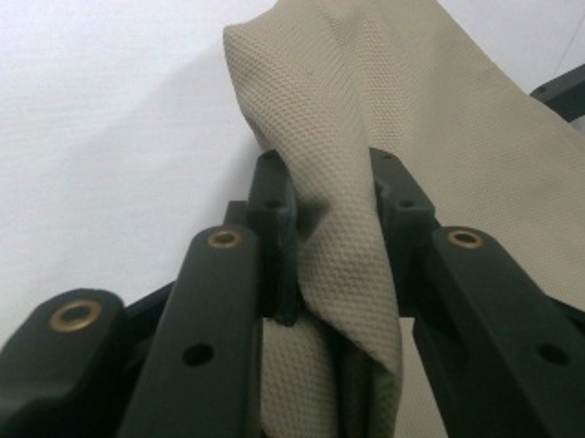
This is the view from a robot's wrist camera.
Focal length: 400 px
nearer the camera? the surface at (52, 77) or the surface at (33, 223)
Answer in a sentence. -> Between the surface at (52, 77) and the surface at (33, 223), the one that comes first in depth is the surface at (33, 223).
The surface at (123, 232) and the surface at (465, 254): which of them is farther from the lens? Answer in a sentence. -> In this photo, of the surface at (123, 232) and the surface at (465, 254), the more distant one is the surface at (123, 232).
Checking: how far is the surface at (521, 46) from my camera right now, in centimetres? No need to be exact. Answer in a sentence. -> In this image, the depth of the surface at (521, 46) is roughly 22cm.
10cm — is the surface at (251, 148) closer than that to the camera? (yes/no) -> no
